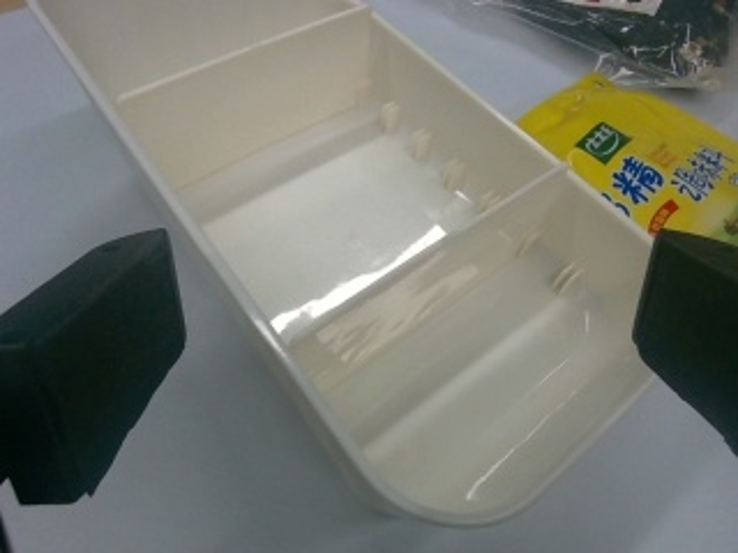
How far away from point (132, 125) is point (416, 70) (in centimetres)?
13.0

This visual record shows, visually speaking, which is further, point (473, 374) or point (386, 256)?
point (386, 256)

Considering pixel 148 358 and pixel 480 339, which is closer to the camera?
pixel 148 358

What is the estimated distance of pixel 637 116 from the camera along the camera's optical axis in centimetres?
28.2

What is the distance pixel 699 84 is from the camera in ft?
0.972

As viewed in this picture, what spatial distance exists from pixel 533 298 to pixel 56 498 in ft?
0.647

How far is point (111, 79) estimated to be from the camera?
21.7 cm

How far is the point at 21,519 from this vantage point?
0.171 meters

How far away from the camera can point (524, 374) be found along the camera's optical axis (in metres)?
0.205

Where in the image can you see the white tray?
[270,355]

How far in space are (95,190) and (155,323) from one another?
0.200 metres

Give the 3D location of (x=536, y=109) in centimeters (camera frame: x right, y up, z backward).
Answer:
(9.4, 9.4, -28.0)

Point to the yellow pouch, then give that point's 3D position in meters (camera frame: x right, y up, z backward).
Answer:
[720, 173], at (0.184, 0.054, -0.257)

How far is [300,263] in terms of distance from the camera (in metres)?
0.227

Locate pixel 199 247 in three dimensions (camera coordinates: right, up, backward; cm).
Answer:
(-4.3, 0.7, -12.7)

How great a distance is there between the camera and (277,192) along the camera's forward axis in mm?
247

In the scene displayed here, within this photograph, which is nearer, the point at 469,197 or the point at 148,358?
the point at 148,358

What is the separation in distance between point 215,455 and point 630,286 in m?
0.174

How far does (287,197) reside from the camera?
0.807 feet
